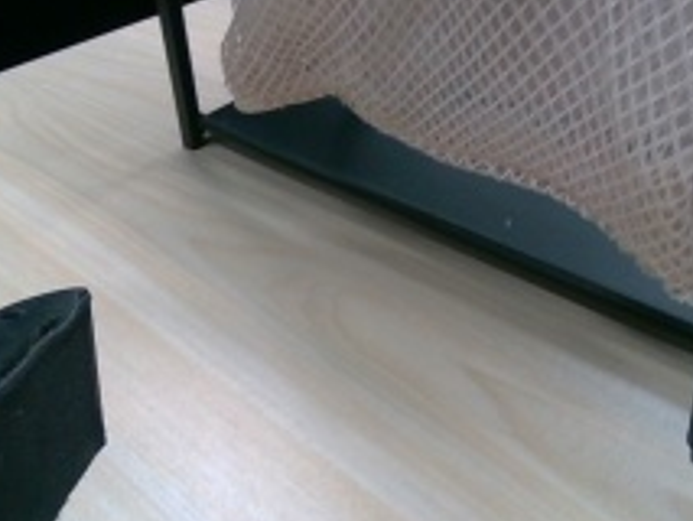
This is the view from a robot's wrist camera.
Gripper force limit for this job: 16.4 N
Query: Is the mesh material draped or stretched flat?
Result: The mesh material is hanging in a loose drape.
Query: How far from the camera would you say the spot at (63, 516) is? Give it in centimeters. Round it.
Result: approximately 24 cm
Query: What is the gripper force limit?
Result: The gripper force limit is 16.4 N.
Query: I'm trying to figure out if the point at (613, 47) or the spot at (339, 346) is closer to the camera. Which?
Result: the point at (613, 47)
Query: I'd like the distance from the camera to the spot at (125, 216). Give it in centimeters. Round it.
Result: approximately 38 cm
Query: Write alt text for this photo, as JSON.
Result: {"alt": "Pale mesh fabric draped over a dark framed stand on a light wood-grain surface"}
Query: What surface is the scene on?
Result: A light wood-grain surface
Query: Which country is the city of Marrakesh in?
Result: Morocco
